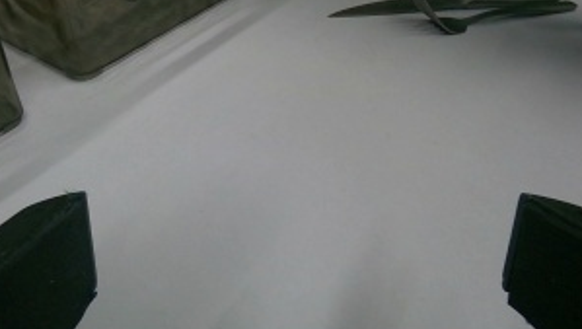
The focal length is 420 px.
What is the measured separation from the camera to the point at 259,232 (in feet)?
0.547

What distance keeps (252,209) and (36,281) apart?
0.113m

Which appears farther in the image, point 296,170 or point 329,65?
point 329,65

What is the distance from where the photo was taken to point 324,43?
10.93 inches

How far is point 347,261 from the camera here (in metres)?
0.164

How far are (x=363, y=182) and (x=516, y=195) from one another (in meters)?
0.075

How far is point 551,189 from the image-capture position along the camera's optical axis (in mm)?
215

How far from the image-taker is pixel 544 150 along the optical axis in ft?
0.776

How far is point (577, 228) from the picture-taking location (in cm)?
7.4

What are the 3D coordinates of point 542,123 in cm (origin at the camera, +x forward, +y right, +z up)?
(25.4, 14.4, 2.3)

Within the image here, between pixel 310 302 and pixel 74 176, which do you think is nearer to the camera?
pixel 310 302

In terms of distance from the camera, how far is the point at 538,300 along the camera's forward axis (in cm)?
8.0

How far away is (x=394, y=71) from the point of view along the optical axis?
0.881 ft

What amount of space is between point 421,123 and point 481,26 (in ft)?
0.492

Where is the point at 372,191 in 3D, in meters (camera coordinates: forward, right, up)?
(0.193, 0.036, -0.012)

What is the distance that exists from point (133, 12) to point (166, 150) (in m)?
0.084

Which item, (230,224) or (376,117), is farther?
(376,117)
